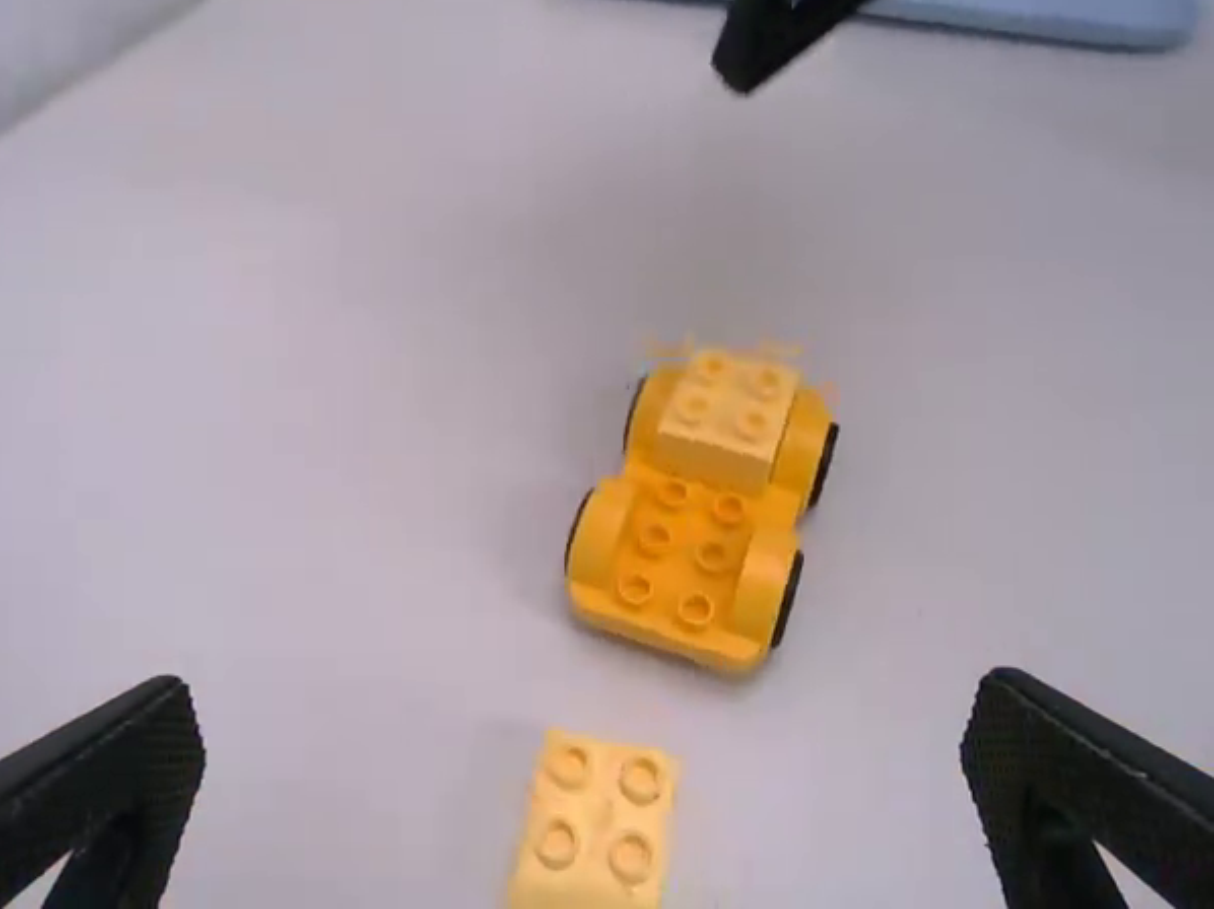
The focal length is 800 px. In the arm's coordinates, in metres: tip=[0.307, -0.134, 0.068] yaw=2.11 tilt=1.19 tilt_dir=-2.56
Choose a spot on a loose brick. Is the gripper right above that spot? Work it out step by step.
Loose brick: pixel (593, 830)
Where the gripper would land: (626, 882)
Error right in the image ≈ -0.007 m
Error up in the image ≈ 0.010 m
Image right, in the arm's axes = (cos(yaw), sin(yaw)) = (cos(2.11), sin(2.11)) = (-0.513, 0.858)
Image up, in the arm's axes = (-sin(yaw), cos(yaw)) = (-0.858, -0.513)
Move = error right × image right + error up × image up = -0.007 × (-0.513, 0.858) + 0.010 × (-0.858, -0.513) = (-0.005, -0.011) m
Target = tip + move = (0.307, -0.134) + (-0.005, -0.011) = (0.302, -0.145) m
Length of the move = √((-0.005)² + (-0.011)²) = 0.012 m
Lined up (within 0.02 m)? 0.012 < 0.02, so yes
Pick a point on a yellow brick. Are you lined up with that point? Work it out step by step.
Yellow brick: pixel (729, 418)
Where the gripper would land: (626, 882)
Error right in the image ≈ 0.032 m
Error up in the image ≈ 0.107 m
Image right, in the arm's axes = (cos(yaw), sin(yaw)) = (cos(2.11), sin(2.11)) = (-0.513, 0.858)
Image up, in the arm's axes = (-sin(yaw), cos(yaw)) = (-0.858, -0.513)
Move = error right × image right + error up × image up = 0.032 × (-0.513, 0.858) + 0.107 × (-0.858, -0.513) = (-0.108, -0.027) m
Target = tip + move = (0.307, -0.134) + (-0.108, -0.027) = (0.199, -0.161) m
Length of the move = √((-0.108)² + (-0.027)²) = 0.111 m
Lined up (within 0.02 m)? 0.111 ≥ 0.02, so no
